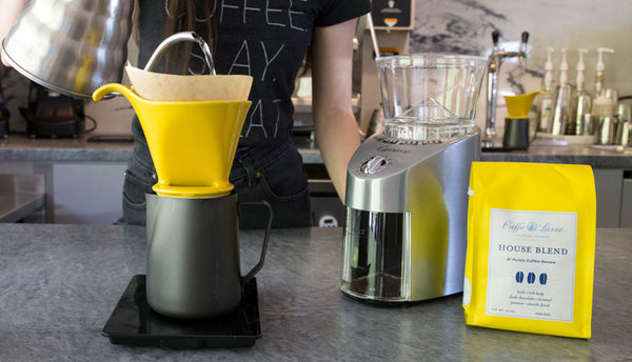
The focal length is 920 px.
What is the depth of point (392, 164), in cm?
101.2
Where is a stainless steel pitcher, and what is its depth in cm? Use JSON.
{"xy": [196, 255], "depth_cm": 92.0}
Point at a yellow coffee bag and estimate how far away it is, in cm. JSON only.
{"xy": [531, 248], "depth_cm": 96.1}
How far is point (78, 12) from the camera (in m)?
0.973
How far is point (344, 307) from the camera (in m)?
1.028
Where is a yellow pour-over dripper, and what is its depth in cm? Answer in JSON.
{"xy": [188, 142], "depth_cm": 90.0}
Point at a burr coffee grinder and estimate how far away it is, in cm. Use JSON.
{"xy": [414, 181], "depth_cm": 100.6}
